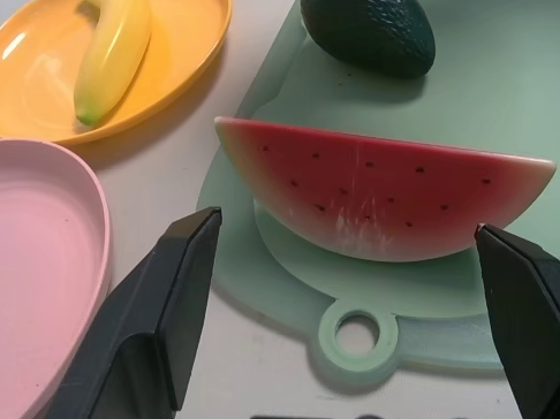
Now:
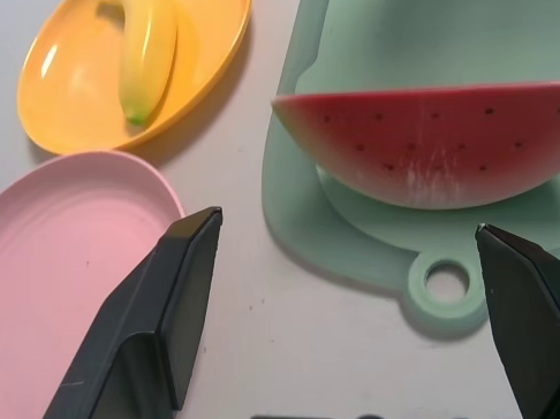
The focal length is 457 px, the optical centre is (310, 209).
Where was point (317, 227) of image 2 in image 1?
[243, 257]
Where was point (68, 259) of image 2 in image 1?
out of view
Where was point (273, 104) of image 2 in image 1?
[216, 123]
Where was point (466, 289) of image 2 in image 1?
[374, 342]
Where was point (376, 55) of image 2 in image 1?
[335, 103]
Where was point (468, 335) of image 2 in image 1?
[370, 391]
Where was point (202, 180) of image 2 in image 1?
[139, 191]
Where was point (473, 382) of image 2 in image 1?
out of view
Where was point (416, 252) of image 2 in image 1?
[333, 298]
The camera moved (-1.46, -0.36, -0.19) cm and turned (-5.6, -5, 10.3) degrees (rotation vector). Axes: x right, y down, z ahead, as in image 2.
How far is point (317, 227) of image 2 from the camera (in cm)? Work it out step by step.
In image 1: (243, 257)
Lens distortion: small
With the camera's turn undone = (243, 257) rotated by (5.6, 5, -10.3) degrees = (289, 220)
Shift in x = 289 - 317 = -28 px
Pixels from centre = 289 - 310 = -21 px
Depth = (focal length · move right - pixels from centre · move ahead) / shift = (457 · (-1.46) - (-21) · (-0.19)) / (-28) = (-667.22 - 3.99) / (-28) = -671.21 / (-28) = 24.0 cm
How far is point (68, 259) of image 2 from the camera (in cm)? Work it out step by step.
In image 1: out of view, so can't triangulate
Depth by eye ≈ 28.9 cm
